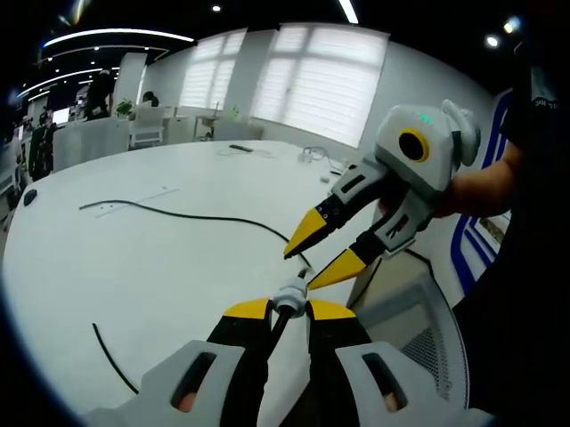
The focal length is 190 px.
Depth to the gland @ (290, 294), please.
11.1 cm.
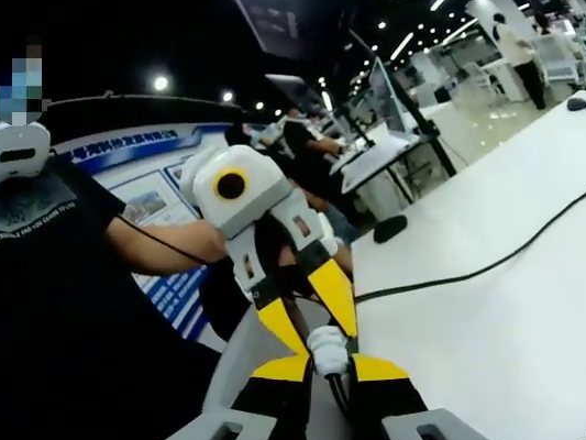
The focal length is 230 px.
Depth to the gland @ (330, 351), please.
10.4 cm.
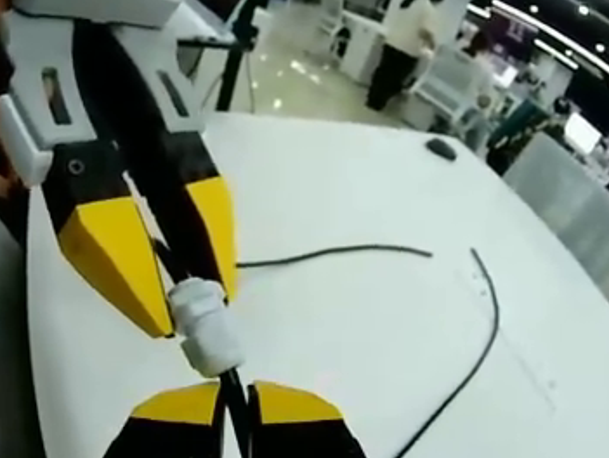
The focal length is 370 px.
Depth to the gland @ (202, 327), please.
11.4 cm.
